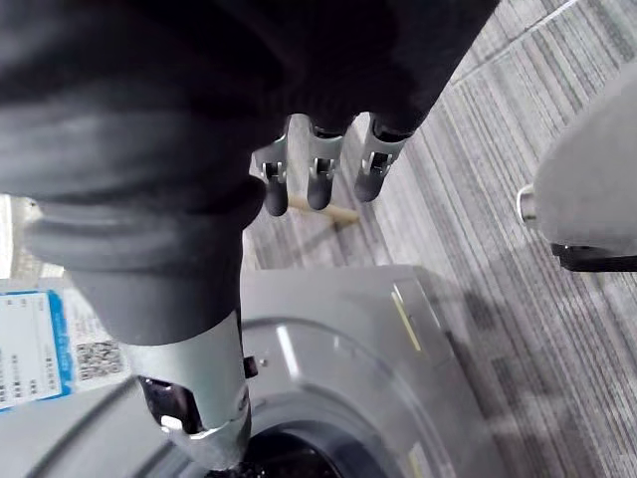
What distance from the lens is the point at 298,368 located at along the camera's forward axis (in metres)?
0.274

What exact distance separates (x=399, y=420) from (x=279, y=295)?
0.206 m

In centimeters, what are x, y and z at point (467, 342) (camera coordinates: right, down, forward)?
(27.3, 15.8, 52.1)

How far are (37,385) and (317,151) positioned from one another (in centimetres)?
18.4

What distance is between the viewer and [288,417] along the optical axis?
0.247m

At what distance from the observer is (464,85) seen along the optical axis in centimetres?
53.8

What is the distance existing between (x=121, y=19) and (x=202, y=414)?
73 millimetres

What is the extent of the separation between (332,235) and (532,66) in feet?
1.541

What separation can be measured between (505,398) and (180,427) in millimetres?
574

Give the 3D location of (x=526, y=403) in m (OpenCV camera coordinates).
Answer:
(0.336, 0.238, 0.465)

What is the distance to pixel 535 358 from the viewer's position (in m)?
0.458

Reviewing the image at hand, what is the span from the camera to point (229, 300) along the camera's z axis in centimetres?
6.4

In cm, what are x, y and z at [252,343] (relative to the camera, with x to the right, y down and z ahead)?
(-4.9, 7.7, 25.2)

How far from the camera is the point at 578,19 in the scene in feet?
1.417

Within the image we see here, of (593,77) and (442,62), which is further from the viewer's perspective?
(593,77)

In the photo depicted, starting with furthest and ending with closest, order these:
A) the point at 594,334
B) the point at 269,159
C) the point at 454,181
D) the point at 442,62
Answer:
the point at 454,181, the point at 594,334, the point at 269,159, the point at 442,62

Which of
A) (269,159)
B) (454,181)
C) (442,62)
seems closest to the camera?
(442,62)

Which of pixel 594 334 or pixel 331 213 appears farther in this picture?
pixel 331 213

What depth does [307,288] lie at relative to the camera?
33.0 cm

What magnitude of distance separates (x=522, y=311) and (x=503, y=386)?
12.8cm

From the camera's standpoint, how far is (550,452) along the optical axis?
1.445 feet

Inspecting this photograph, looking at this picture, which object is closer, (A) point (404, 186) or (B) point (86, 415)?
(B) point (86, 415)

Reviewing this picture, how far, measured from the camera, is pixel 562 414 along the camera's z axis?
43.4 centimetres
